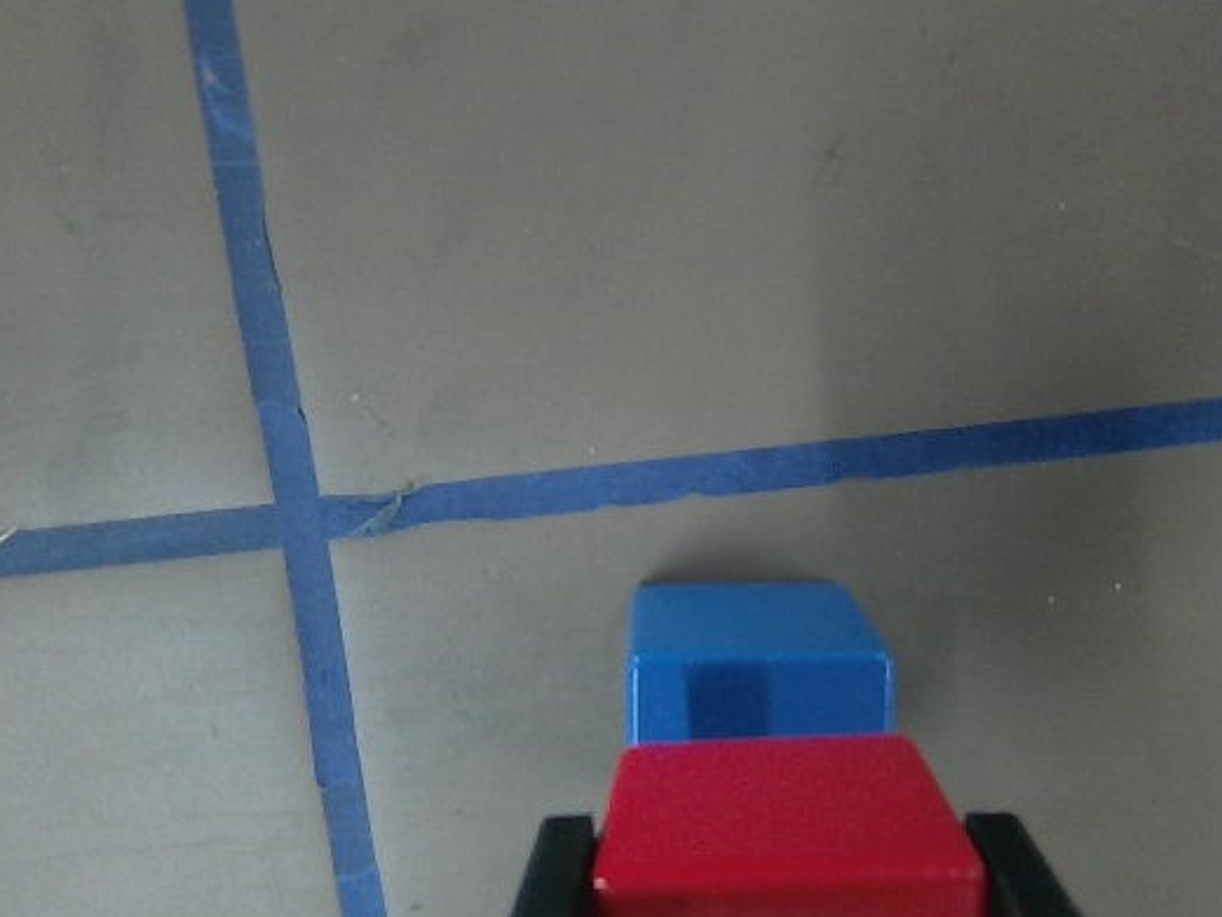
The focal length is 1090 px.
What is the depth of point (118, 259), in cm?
23.0
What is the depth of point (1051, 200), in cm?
23.6
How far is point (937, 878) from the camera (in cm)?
13.5
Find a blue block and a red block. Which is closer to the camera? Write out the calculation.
Blue block: pixel (730, 657), depth ≈ 19.9 cm
Red block: pixel (789, 885), depth ≈ 13.5 cm
Depths: 13.5 < 19.9
Closer: red block
